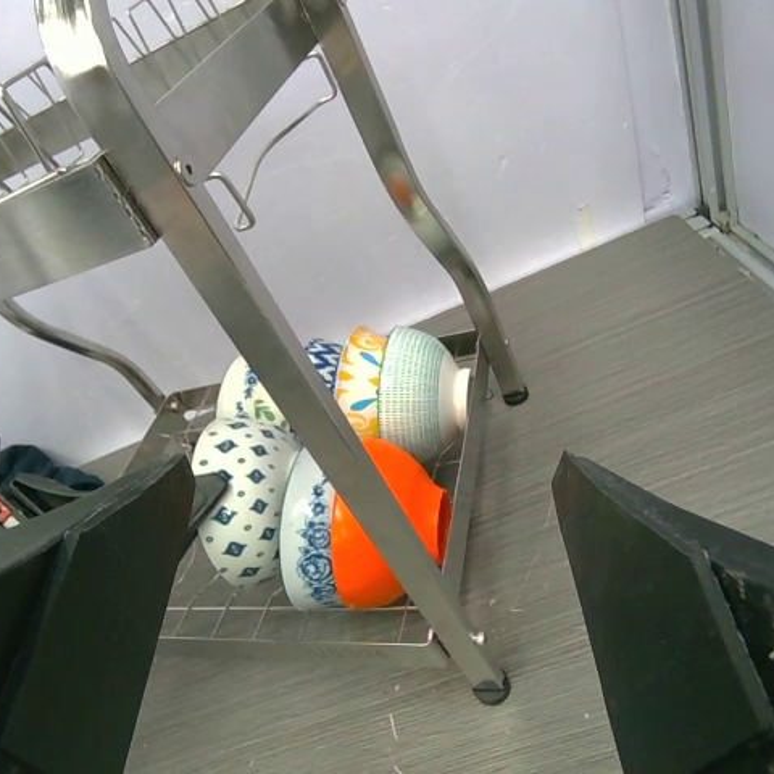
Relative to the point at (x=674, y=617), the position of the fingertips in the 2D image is higher.
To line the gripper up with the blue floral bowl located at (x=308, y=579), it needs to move 0.041 m left.
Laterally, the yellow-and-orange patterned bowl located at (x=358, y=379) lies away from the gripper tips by 0.013 m left.
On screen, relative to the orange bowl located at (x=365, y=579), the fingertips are higher.
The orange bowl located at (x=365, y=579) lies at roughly 0.372 m from the camera.
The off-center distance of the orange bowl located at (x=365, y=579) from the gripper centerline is 0.007 m left.
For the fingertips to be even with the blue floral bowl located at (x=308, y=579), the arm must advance 0.078 m.
